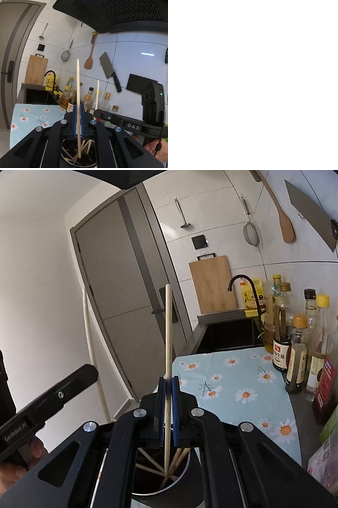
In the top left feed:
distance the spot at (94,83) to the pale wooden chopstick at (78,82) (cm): 46.9
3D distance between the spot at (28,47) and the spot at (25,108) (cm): 76.3
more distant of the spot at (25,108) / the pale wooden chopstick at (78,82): spot at (25,108)
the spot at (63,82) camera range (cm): 98.3
